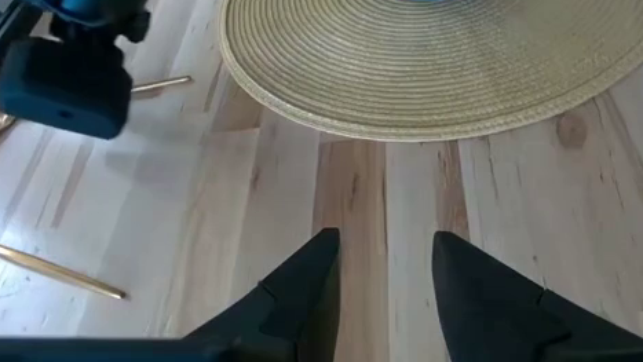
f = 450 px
- quick q: the surface at x=384, y=205 under 40cm from the cam?
= Yes
- Tell me the distance between the camera and the surface at x=259, y=22. I need it in centimeters. Number only.
= 38.7
- Give the depth of the surface at x=95, y=147 relative to the camera. I need it in centimeters. Number only.
= 35.0
- What's the distance from my viewpoint to the surface at x=95, y=61 in centimeters? Number only.
= 28.4
- depth check: the surface at x=528, y=241 vs the surface at x=562, y=0, which is farther
= surface at x=562, y=0
